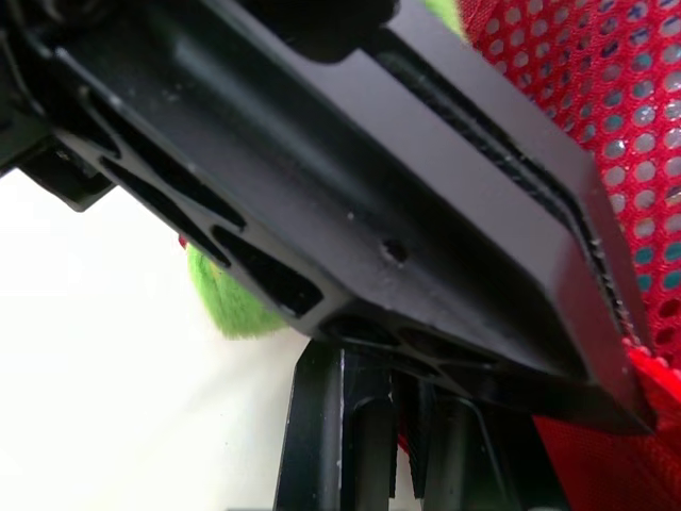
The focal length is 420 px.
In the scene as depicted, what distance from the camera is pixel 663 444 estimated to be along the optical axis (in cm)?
6.6

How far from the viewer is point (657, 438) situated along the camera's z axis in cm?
6.6

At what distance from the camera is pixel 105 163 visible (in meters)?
0.060

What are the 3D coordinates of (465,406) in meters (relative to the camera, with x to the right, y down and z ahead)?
(0.019, 0.023, 0.062)

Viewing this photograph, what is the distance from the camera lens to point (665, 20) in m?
0.101

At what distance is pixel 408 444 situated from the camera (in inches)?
2.88

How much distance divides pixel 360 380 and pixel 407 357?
12 mm

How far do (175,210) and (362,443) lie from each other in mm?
44

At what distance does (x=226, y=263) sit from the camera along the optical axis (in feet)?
0.198

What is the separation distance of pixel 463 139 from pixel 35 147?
0.198 ft

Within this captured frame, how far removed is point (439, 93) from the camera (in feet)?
0.174

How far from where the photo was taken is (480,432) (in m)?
0.061

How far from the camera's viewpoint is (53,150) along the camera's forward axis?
6.6 centimetres

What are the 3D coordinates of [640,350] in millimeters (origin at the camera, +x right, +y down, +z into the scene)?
(46, 15, 62)

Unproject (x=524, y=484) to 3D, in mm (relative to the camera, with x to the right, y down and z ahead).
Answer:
(25, 31, 56)

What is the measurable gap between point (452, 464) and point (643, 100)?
0.097 metres

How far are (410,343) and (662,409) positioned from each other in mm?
42
